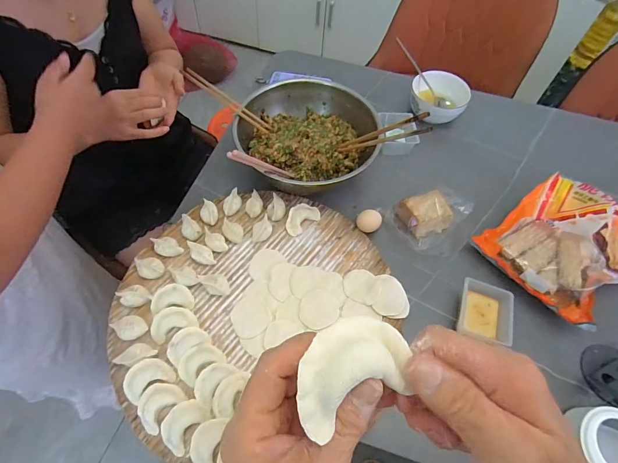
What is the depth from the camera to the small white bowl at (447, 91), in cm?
77.8
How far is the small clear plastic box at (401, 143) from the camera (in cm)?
73.2
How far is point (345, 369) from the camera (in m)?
0.155
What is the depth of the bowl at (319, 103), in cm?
67.3
